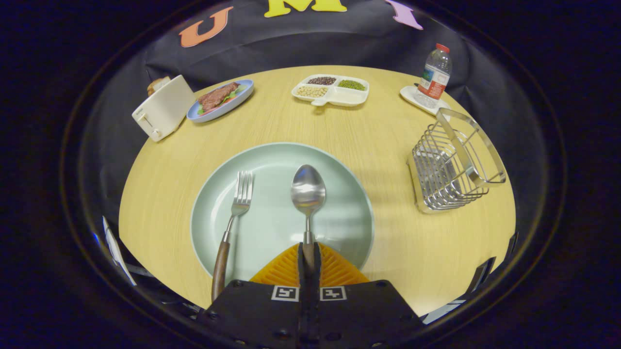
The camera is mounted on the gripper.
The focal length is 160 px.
Distance of the pale green plate seen at (339, 203) from the lens in cm? Roughly is fine.

It's roughly 16 cm from the lens.

Distance of the fork seen at (241, 204) from the lens in cm? Roughly is fine.

It's roughly 16 cm from the lens.

Distance of the steel spoon seen at (308, 194) from the lens in cm? Roughly is fine.

It's roughly 16 cm from the lens.

Distance of pixel (442, 217) from the lens in cm? Roughly is fine.

It's roughly 14 cm from the lens.

